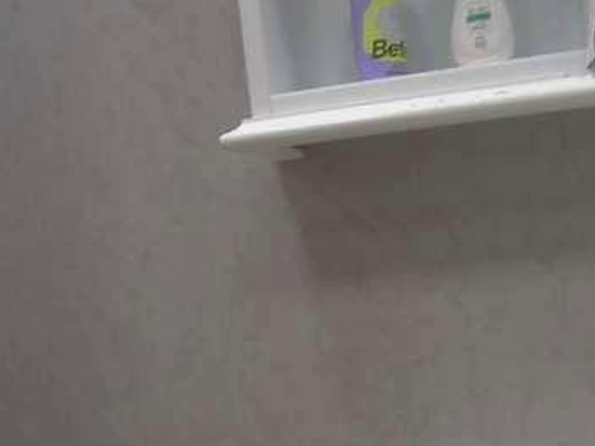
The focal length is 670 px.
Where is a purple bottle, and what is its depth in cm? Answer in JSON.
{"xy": [382, 50], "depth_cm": 47.4}
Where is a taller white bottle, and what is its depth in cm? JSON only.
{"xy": [484, 40], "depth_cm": 45.2}
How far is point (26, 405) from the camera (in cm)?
65.2
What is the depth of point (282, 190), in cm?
57.0
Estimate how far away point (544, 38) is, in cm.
50.5
